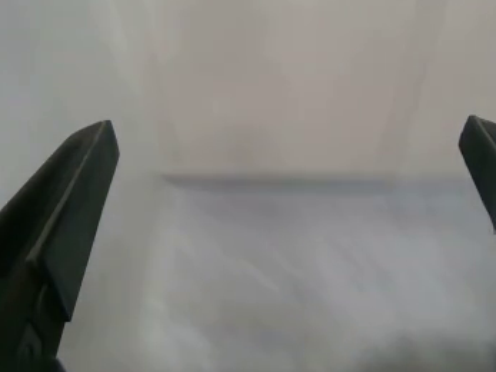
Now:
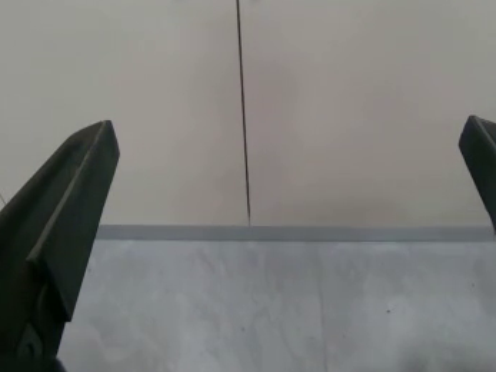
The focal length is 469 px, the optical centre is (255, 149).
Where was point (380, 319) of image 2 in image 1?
[492, 261]
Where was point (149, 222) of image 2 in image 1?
[297, 180]
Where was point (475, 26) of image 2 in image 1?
out of view
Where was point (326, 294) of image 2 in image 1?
[443, 239]
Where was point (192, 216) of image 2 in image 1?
[335, 175]
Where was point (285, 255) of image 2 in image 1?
[402, 207]
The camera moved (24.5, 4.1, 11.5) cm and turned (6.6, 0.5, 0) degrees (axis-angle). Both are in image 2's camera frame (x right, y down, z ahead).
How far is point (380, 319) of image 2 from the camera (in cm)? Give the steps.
Same point in image 1: (492, 261)
Lens distortion: small
Without the rotation = (492, 261) rotated by (-6.6, -0.5, 0) degrees = (495, 319)
Disparity in x = 495 - 380 = 115 px
Pixels from centre = 495 - 255 = 240 px
Depth = (focal length · move right - pixels from centre · move ahead) / disparity = (469 · 24.5 - 240 · 11.5) / 115 = (11490.5 - 2760) / 115 = 8730.5 / 115 = 75.9 cm
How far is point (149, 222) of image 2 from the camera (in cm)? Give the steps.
Same point in image 1: (297, 180)
Lens distortion: small
Without the rotation = (297, 180) rotated by (-6.6, -0.5, 0) degrees = (293, 235)
Disparity in x = 293 - 149 = 144 px
Pixels from centre = 293 - 255 = 38 px
Depth = (focal length · move right - pixels from centre · move ahead) / disparity = (469 · 24.5 - 38 · 11.5) / 144 = (11490.5 - 437) / 144 = 11053.5 / 144 = 76.8 cm
